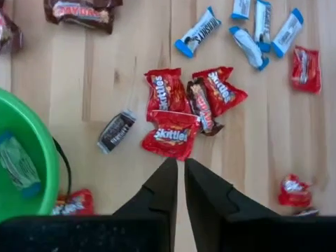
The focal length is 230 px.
What lateral and vertical jog brings the TCP onto the line toward the red packet at (71,204)?
1: 5.2 inches left, 5.8 inches up 2: 5.2 inches left, 5.8 inches down 3: 5.2 inches right, 5.8 inches down 4: 5.2 inches right, 5.8 inches up
Answer: 2
Along the approach direction, how far must the gripper still advance to reach the red packet at (71,204)?
1: 2.8 inches 2: 6.2 inches 3: 1.3 inches 4: 13.5 inches
Answer: 2
